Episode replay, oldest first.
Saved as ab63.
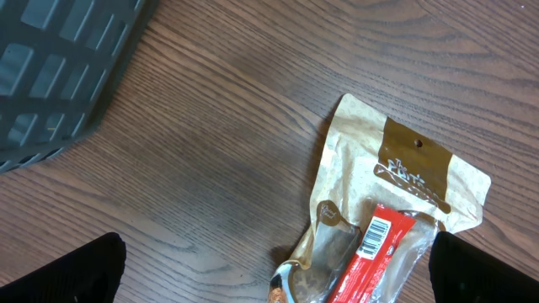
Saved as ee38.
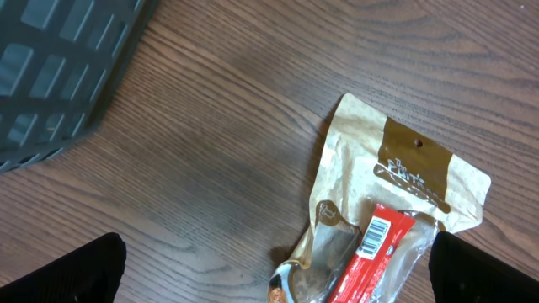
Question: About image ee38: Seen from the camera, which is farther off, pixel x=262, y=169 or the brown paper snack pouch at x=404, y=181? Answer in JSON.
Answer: {"answer": "pixel x=262, y=169"}

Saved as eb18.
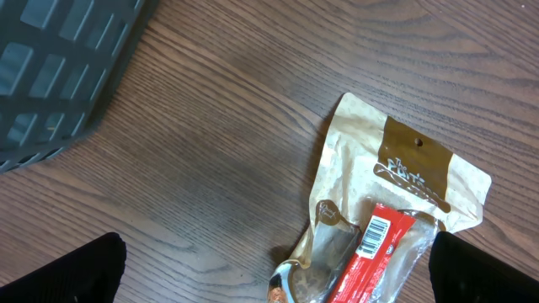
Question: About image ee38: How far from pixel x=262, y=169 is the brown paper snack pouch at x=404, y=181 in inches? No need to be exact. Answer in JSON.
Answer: {"answer_in": 5}

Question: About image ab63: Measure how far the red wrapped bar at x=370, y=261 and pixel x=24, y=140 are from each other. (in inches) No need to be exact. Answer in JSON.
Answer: {"answer_in": 10}

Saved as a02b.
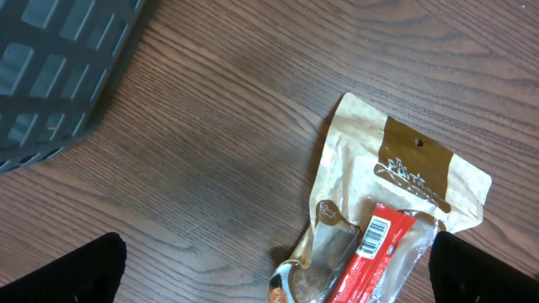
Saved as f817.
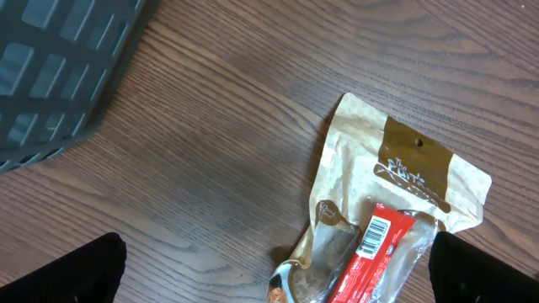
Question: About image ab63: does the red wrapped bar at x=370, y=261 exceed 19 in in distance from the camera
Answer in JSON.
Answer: {"answer": false}

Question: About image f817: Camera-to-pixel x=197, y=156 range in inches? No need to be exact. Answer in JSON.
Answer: {"answer_in": 10}

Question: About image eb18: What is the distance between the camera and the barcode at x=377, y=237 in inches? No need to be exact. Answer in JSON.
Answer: {"answer_in": 8}

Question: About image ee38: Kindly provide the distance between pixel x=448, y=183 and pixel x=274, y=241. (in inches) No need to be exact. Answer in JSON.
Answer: {"answer_in": 6}

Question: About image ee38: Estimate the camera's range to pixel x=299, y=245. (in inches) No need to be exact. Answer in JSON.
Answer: {"answer_in": 10}

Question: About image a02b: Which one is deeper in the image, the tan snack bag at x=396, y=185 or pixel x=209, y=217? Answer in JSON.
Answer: {"answer": "pixel x=209, y=217"}

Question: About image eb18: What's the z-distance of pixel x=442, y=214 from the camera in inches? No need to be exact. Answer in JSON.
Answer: {"answer_in": 8}

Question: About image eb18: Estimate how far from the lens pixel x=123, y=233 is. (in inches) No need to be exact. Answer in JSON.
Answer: {"answer_in": 10}

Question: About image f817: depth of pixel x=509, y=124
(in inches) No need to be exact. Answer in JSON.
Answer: {"answer_in": 9}

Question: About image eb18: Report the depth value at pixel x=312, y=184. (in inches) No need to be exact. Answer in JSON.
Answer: {"answer_in": 10}

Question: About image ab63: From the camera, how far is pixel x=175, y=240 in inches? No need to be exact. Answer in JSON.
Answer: {"answer_in": 10}

